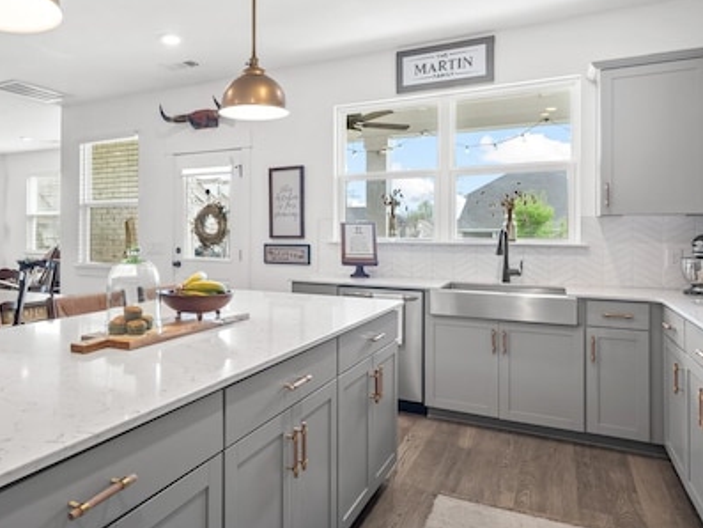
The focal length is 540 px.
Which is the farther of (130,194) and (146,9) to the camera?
(130,194)

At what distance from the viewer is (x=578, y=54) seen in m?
3.84

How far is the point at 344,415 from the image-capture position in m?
2.12

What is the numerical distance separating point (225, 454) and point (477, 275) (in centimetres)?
313

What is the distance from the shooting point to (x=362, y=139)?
455 cm

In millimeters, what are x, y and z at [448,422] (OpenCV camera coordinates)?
(610, 1037, 3822)

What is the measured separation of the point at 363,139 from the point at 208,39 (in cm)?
148

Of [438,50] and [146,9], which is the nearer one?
[146,9]

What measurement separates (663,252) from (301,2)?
2.77 meters

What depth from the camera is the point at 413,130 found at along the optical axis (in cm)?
442

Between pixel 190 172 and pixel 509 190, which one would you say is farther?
pixel 190 172

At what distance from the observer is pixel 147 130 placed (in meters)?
5.23

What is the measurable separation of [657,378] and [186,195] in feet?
13.0

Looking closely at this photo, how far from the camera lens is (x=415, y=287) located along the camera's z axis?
3.83m

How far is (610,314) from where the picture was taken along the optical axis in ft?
11.1

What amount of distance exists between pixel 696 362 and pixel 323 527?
1.74m

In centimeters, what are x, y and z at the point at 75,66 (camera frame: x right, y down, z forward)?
(-240, -172, 434)

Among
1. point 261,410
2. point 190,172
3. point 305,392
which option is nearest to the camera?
point 261,410

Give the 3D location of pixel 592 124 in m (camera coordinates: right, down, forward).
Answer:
(1.57, -0.94, 3.88)

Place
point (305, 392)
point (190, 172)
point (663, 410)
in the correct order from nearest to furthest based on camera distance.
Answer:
point (305, 392), point (663, 410), point (190, 172)

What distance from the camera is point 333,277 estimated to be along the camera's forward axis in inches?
170

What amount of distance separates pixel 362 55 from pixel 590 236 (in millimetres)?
2148

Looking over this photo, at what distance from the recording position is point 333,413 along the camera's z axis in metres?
2.02
